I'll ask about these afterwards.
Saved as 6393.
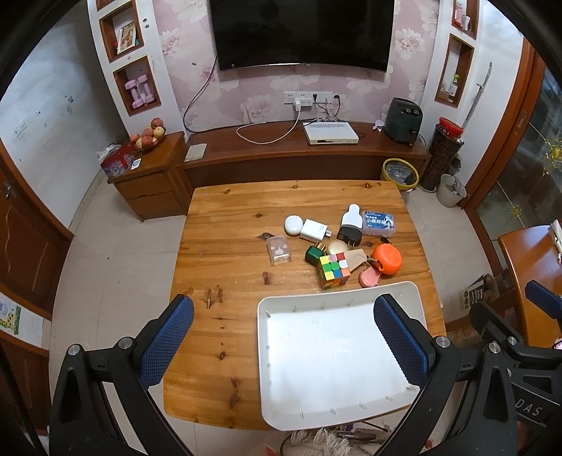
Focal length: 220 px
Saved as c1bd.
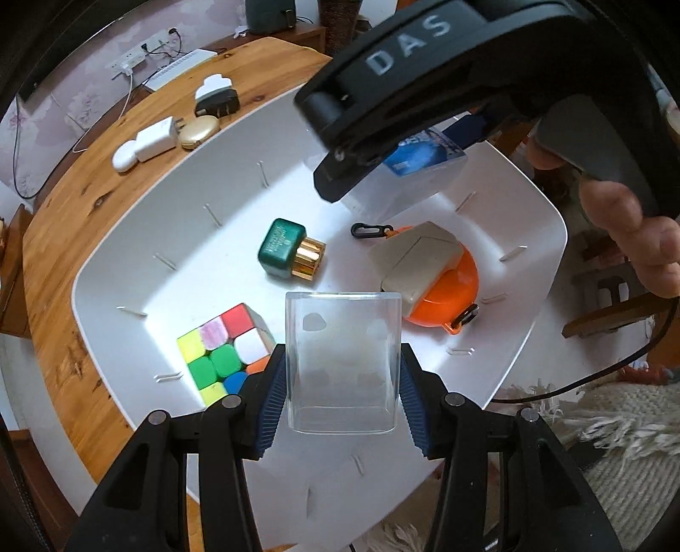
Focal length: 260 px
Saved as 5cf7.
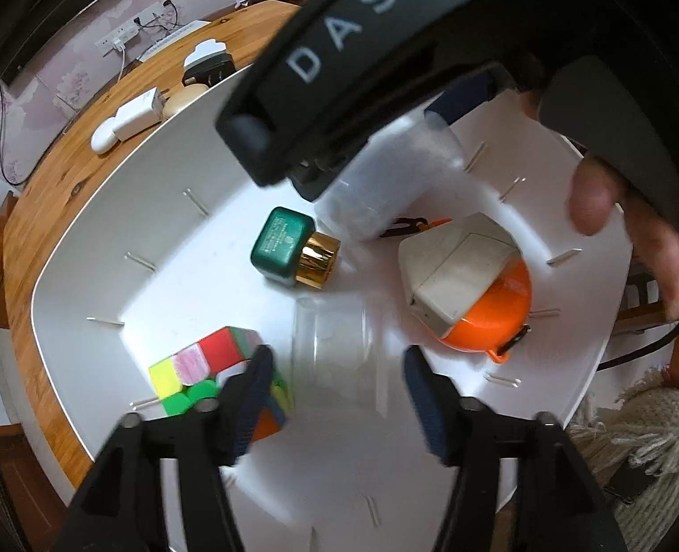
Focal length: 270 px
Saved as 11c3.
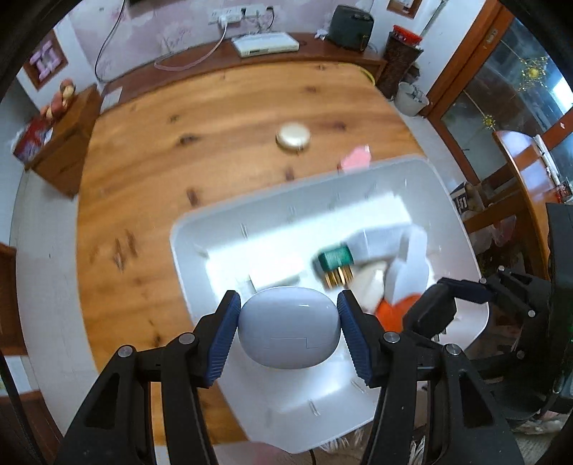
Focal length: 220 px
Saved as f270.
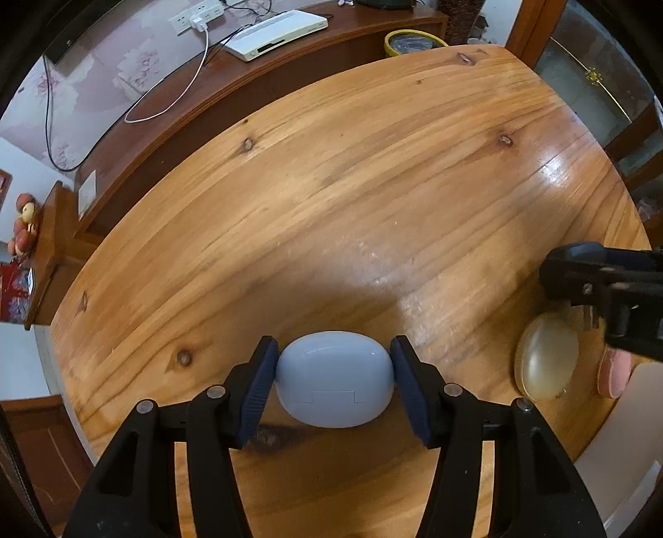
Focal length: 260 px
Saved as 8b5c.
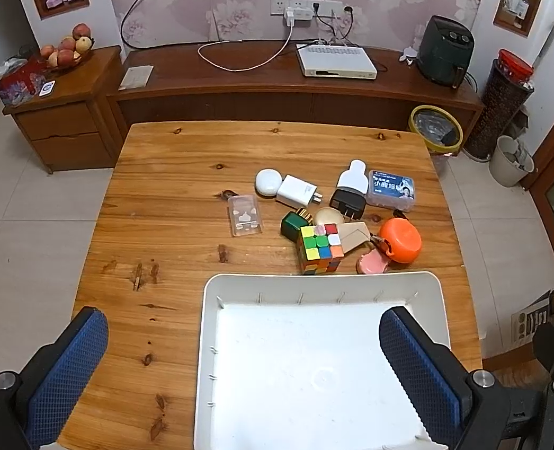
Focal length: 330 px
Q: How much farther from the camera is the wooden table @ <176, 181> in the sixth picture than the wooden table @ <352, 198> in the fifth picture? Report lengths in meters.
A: 0.425 meters
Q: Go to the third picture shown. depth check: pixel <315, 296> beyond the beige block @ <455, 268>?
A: yes
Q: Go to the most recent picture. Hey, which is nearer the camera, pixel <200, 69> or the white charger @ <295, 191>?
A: the white charger @ <295, 191>
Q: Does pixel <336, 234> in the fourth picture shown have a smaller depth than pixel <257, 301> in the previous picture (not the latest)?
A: no
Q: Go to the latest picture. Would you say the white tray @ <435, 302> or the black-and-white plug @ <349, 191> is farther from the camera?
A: the black-and-white plug
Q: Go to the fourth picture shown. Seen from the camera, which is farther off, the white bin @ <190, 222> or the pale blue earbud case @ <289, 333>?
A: the white bin
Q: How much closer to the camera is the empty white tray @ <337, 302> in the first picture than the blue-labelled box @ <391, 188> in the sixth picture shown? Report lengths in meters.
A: 0.134 meters
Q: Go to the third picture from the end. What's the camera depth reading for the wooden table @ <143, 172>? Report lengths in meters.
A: 0.278 meters
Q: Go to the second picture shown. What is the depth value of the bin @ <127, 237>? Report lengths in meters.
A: 0.136 meters
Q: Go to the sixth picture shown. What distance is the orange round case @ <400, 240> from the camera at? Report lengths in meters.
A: 0.472 meters
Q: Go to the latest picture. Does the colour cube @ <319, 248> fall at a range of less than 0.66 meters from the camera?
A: yes
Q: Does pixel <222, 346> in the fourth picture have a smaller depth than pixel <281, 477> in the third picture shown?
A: yes
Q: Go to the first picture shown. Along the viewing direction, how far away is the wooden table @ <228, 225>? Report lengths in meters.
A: 0.553 meters
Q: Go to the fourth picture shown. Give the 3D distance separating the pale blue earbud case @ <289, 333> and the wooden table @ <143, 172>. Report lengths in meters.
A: 0.325 meters
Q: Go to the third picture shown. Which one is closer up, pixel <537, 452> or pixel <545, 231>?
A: pixel <537, 452>
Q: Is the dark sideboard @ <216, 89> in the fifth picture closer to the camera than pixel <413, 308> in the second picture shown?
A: no
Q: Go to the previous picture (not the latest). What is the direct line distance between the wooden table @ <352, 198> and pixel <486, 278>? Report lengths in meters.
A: 0.088 meters
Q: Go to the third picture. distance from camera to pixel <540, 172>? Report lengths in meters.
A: 0.143 meters
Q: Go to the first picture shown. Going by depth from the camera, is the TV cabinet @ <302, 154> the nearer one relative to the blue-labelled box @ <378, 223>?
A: no
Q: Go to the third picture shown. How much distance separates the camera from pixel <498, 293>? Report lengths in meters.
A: 0.126 meters
